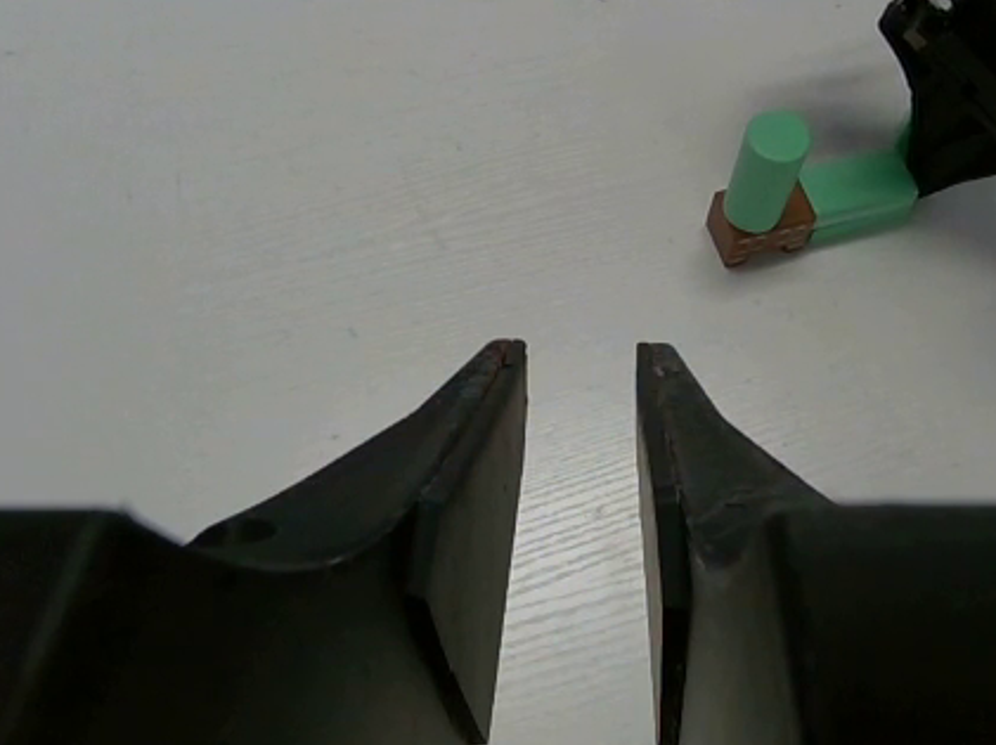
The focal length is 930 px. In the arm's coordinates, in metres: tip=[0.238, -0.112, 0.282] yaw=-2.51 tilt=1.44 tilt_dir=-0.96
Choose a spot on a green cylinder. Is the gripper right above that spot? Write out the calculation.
Green cylinder: at (774, 147)
Spot straight below the gripper: (531, 648)
Offset right in the image ≈ 0.095 m
Offset up in the image ≈ 0.192 m
Image right, in the arm's axes = (cos(yaw), sin(yaw)) = (cos(-2.51), sin(-2.51)) = (-0.807, -0.590)
Image up, in the arm's axes = (-sin(yaw), cos(yaw)) = (0.590, -0.807)
Move = offset right × image right + offset up × image up = 0.095 × (-0.807, -0.590) + 0.192 × (0.590, -0.807) = (0.037, -0.211) m
New position = tip + move = (0.238, -0.112) + (0.037, -0.211) = (0.275, -0.323) m
Length of the move = √(0.037² + (-0.211)²) = 0.214 m
Lined up (within 0.02 m)? 0.214 ≥ 0.02, so no
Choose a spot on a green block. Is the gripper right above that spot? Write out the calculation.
Green block: at (862, 195)
Spot straight below the gripper: (531, 648)
Offset right in the image ≈ 0.157 m
Offset up in the image ≈ 0.213 m
Image right, in the arm's axes = (cos(yaw), sin(yaw)) = (cos(-2.51), sin(-2.51)) = (-0.807, -0.590)
Image up, in the arm's axes = (-sin(yaw), cos(yaw)) = (0.590, -0.807)
Move = offset right × image right + offset up × image up = 0.157 × (-0.807, -0.590) + 0.213 × (0.590, -0.807) = (-0.001, -0.265) m
New position = tip + move = (0.238, -0.112) + (-0.001, -0.265) = (0.237, -0.377) m
Length of the move = √((-0.001)² + (-0.265)²) = 0.265 m
Lined up (within 0.02 m)? 0.265 ≥ 0.02, so no
